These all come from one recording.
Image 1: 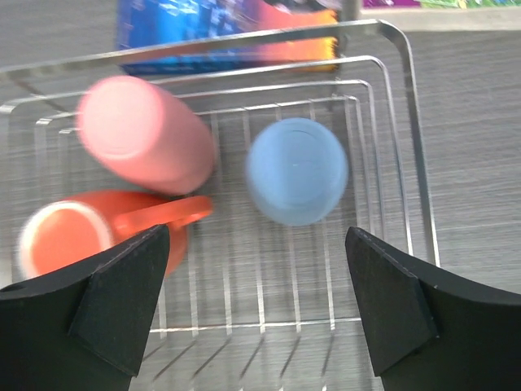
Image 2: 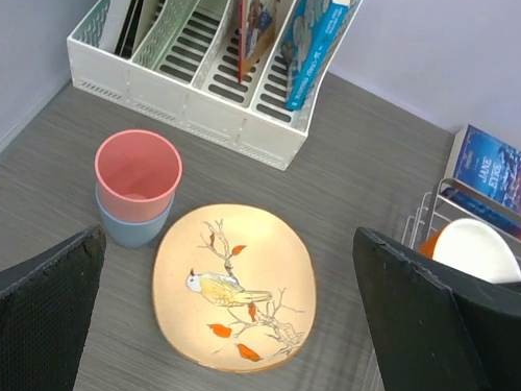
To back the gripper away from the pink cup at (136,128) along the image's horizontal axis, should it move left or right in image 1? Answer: right
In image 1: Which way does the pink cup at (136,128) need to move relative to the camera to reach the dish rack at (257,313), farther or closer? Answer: farther
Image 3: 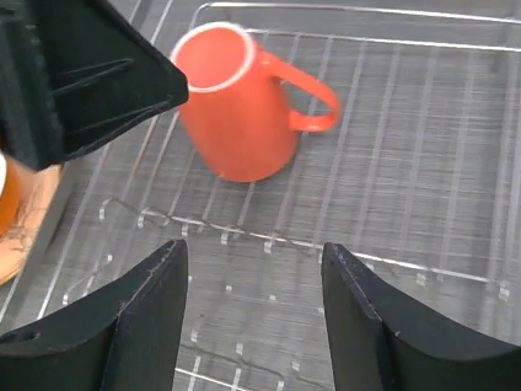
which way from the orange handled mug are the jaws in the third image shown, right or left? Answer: right
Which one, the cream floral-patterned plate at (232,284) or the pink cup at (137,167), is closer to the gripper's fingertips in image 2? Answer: pink cup
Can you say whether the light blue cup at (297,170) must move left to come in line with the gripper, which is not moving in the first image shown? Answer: Yes
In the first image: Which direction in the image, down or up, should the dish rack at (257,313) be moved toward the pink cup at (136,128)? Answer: up
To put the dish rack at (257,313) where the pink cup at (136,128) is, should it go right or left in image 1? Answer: left
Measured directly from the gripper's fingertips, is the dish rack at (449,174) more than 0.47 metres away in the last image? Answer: No
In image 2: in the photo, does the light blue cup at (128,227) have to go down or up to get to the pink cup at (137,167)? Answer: up
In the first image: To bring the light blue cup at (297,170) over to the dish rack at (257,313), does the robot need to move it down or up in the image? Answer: down
